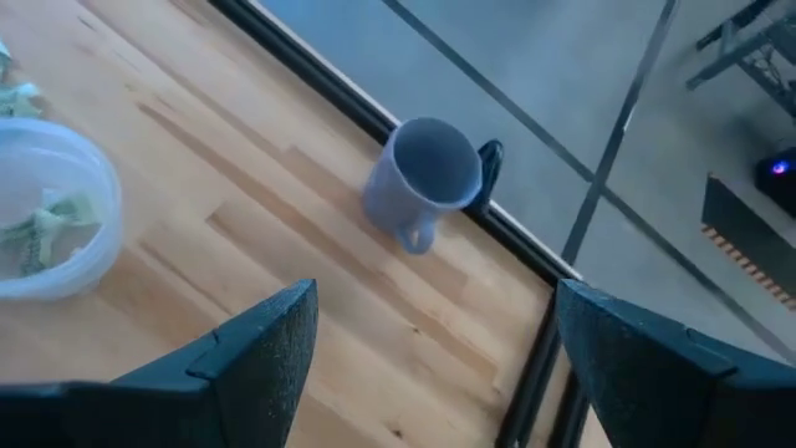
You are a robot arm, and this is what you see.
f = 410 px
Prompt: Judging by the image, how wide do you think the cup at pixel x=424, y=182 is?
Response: Best guess: 7.6 cm.

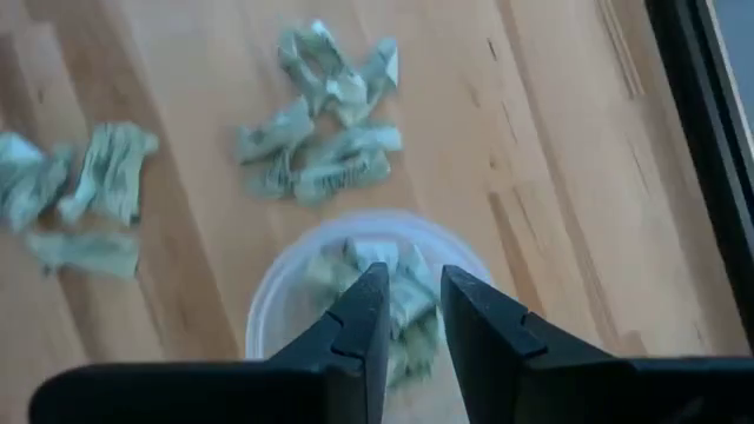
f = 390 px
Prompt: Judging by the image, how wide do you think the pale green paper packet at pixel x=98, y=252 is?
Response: Best guess: 2.1 cm.

